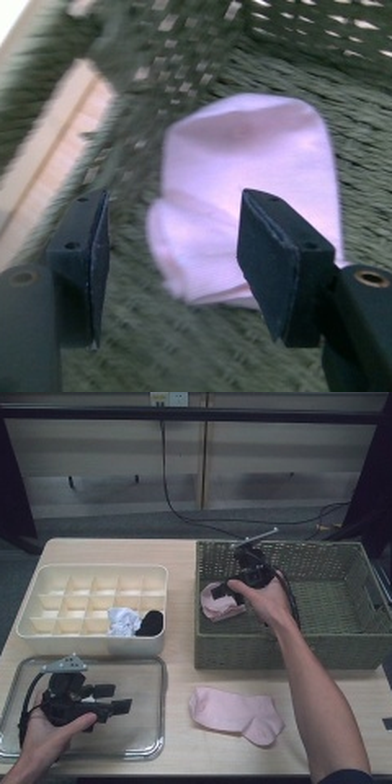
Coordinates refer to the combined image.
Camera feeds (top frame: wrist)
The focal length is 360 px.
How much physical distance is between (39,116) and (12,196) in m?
0.125

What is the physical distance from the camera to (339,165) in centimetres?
17.3

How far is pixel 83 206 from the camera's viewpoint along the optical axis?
0.091 meters

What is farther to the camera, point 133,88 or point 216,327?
point 216,327

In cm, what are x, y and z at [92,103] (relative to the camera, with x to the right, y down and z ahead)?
(-6.6, -5.9, 21.8)

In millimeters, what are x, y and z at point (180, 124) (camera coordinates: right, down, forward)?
(-7, -32, 159)

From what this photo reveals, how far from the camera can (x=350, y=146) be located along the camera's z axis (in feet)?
0.571

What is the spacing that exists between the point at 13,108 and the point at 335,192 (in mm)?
135

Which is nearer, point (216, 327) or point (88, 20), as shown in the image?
point (88, 20)

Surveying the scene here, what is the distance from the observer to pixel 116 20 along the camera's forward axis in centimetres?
10.9

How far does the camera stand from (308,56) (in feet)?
0.623

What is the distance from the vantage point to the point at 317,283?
75 mm

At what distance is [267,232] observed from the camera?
8.6 cm

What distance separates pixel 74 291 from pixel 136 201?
0.116 meters

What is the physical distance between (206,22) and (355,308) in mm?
138

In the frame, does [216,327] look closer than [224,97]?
Yes

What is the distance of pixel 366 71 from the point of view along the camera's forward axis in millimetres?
182
